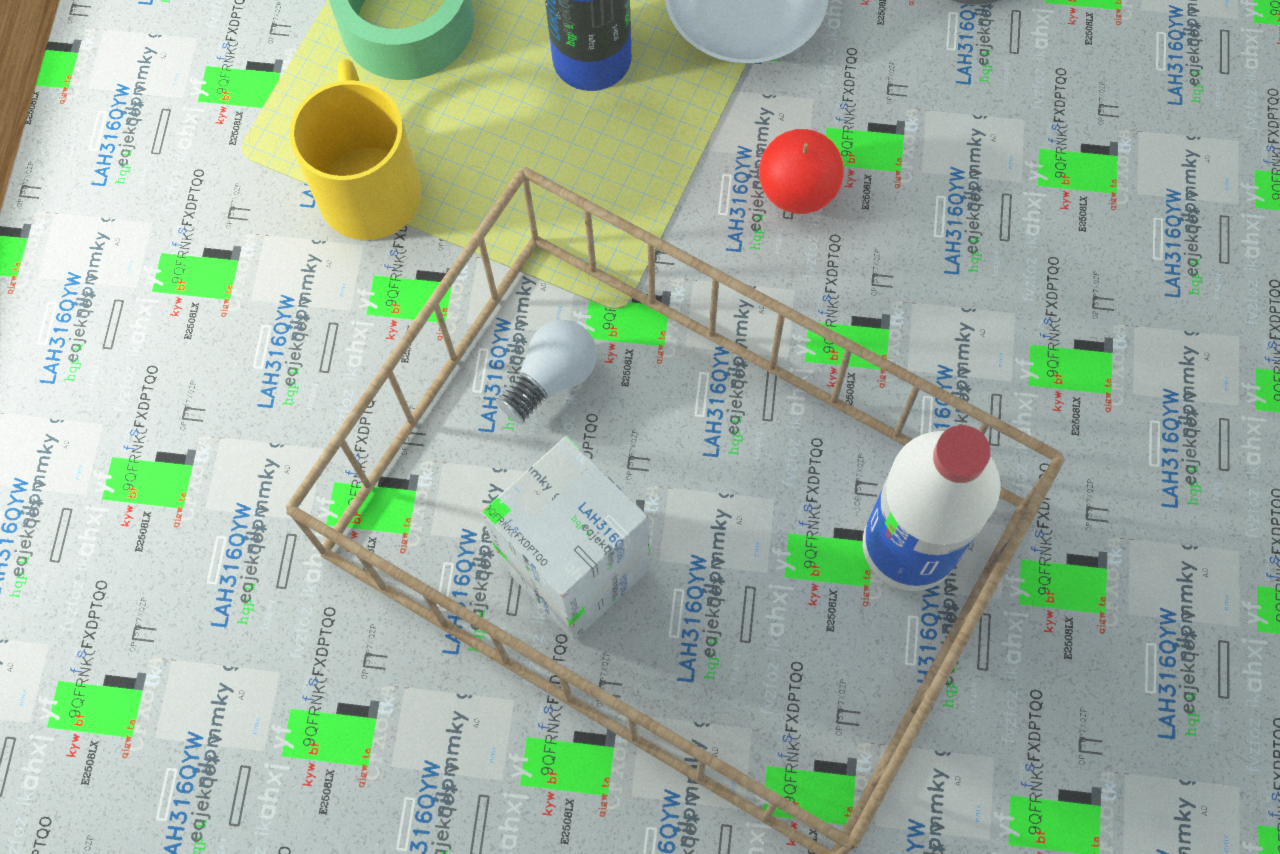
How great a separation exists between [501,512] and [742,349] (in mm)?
247

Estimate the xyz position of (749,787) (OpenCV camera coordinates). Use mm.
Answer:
(63, 206, 915)

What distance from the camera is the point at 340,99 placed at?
1.108 meters

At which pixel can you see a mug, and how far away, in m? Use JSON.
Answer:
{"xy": [352, 145], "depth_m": 1.166}

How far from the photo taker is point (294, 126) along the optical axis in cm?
108.1

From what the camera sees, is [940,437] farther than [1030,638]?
No

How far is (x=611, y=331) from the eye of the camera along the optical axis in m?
1.130

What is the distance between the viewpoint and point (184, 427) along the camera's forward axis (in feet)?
3.645

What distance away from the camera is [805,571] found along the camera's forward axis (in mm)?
1071

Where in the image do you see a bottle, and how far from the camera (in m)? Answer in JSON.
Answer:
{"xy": [931, 507], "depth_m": 0.919}

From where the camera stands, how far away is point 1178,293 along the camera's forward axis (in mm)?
1134

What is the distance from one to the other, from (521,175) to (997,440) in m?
0.371

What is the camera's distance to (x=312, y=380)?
1.121 m

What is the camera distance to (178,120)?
119.1 centimetres

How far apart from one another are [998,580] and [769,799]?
18.9cm

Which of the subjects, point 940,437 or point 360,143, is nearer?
point 940,437

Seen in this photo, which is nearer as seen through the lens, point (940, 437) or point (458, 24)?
point (940, 437)

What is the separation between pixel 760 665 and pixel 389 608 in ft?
0.819

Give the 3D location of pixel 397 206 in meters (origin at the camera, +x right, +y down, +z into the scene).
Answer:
(-0.171, -0.156, 1.128)
